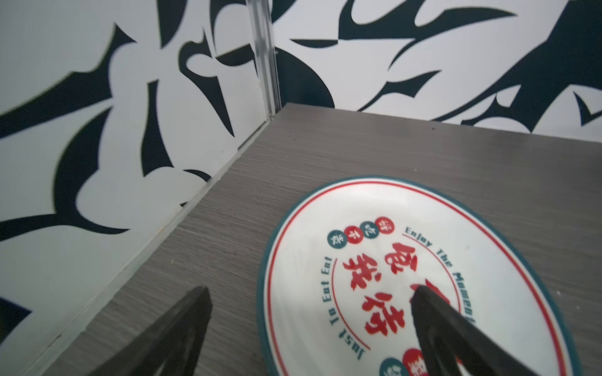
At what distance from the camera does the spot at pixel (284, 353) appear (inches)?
5

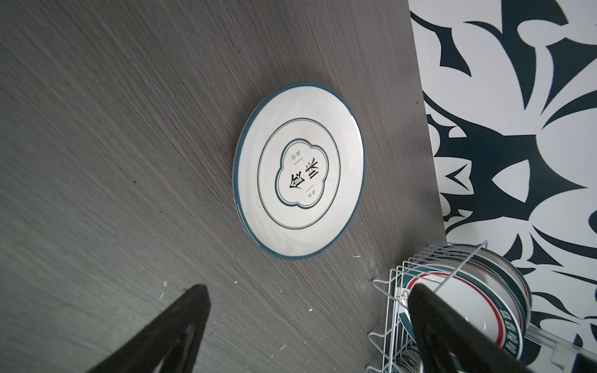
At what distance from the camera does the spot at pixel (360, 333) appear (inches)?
16

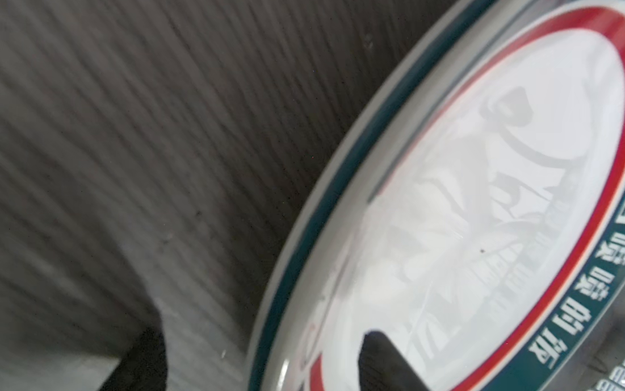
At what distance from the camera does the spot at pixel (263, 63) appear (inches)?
3

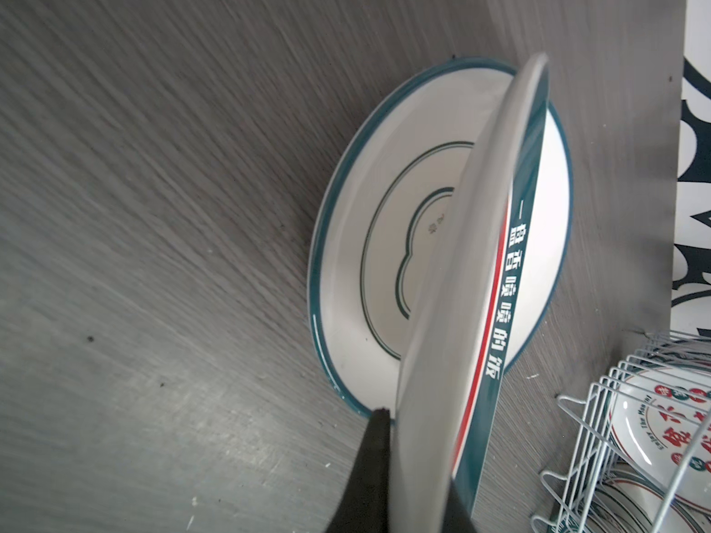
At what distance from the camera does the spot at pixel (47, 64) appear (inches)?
4

